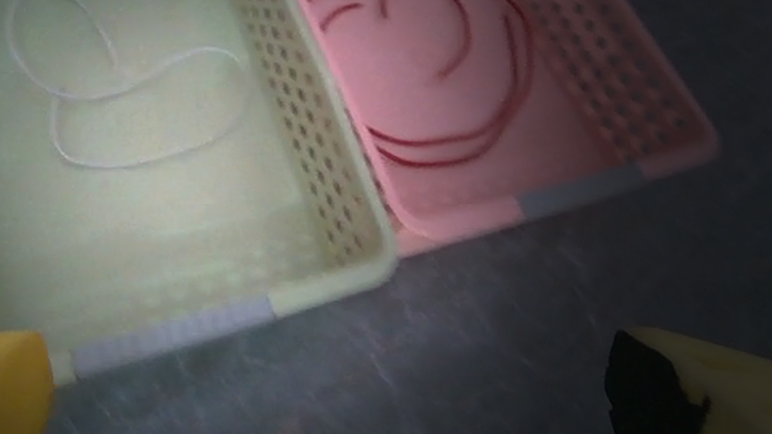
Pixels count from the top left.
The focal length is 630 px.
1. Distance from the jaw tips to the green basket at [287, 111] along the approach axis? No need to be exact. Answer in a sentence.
I'd say 11 in.
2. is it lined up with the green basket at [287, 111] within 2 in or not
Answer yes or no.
No
